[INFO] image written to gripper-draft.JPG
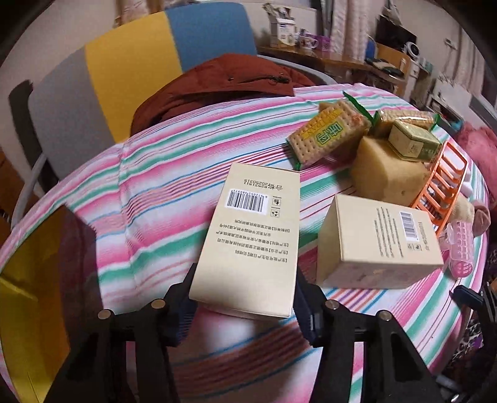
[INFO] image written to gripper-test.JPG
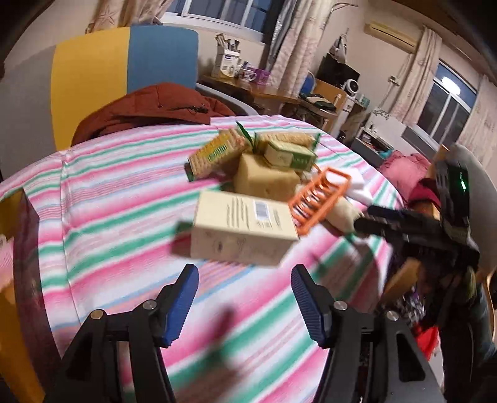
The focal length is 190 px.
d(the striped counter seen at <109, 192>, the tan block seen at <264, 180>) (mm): 208
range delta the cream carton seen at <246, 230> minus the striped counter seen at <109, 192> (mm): -48
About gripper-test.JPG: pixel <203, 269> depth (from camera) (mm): 182
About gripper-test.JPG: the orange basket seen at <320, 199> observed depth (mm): 253
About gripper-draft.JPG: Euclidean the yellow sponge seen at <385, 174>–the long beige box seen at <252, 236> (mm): 128
